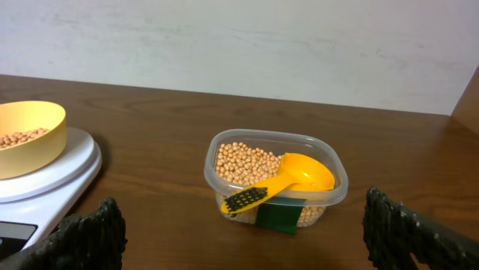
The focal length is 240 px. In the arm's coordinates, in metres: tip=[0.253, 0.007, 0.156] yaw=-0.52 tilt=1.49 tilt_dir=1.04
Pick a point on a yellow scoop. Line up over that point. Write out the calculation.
Yellow scoop: pixel (304, 175)
Going straight down, the gripper lands: below the picture
Gap right in the picture ≈ 0.090 m
Gap up in the picture ≈ 0.168 m
Picture right, in the arm's axes = (cos(yaw), sin(yaw)) = (cos(-0.52), sin(-0.52)) = (0.868, -0.497)
Picture up, in the arm's axes = (-sin(yaw), cos(yaw)) = (0.497, 0.868)
Move = gap right × picture right + gap up × picture up = 0.090 × (0.868, -0.497) + 0.168 × (0.497, 0.868) = (0.162, 0.101) m
New position = tip + move = (0.253, 0.007) + (0.162, 0.101) = (0.415, 0.108) m
Length of the move = √(0.162² + 0.101²) = 0.191 m
Lined up before the move (within 0.02 m)? 0.191 ≥ 0.02, so no
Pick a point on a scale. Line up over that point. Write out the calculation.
Scale: pixel (40, 194)
Going straight down, the gripper lands: below the picture
Gap right in the picture ≈ -0.212 m
Gap up in the picture ≈ 0.137 m
Picture right, in the arm's axes = (cos(yaw), sin(yaw)) = (cos(-0.52), sin(-0.52)) = (0.868, -0.497)
Picture up, in the arm's axes = (-sin(yaw), cos(yaw)) = (0.497, 0.868)
Move = gap right × picture right + gap up × picture up = -0.212 × (0.868, -0.497) + 0.137 × (0.497, 0.868) = (-0.116, 0.224) m
New position = tip + move = (0.253, 0.007) + (-0.116, 0.224) = (0.137, 0.231) m
Length of the move = √((-0.116)² + 0.224²) = 0.252 m
Lined up before the move (within 0.02 m)? 0.252 ≥ 0.02, so no
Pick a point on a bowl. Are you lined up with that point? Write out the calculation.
Bowl: pixel (25, 115)
Going straight down, the gripper lands: below the picture
Gap right in the picture ≈ -0.278 m
Gap up in the picture ≈ 0.224 m
Picture right, in the arm's axes = (cos(yaw), sin(yaw)) = (cos(-0.52), sin(-0.52)) = (0.868, -0.497)
Picture up, in the arm's axes = (-sin(yaw), cos(yaw)) = (0.497, 0.868)
Move = gap right × picture right + gap up × picture up = -0.278 × (0.868, -0.497) + 0.224 × (0.497, 0.868) = (-0.130, 0.333) m
New position = tip + move = (0.253, 0.007) + (-0.130, 0.333) = (0.123, 0.340) m
Length of the move = √((-0.130)² + 0.333²) = 0.357 m
Lined up (within 0.02 m)? 0.357 ≥ 0.02, so no
